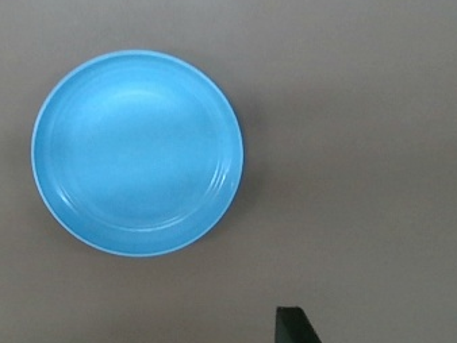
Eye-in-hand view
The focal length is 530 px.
> Would you say the blue plate is wider than 30 cm? Answer yes or no.
no
> From this vantage point, how far off is the blue plate in cm?
50.6
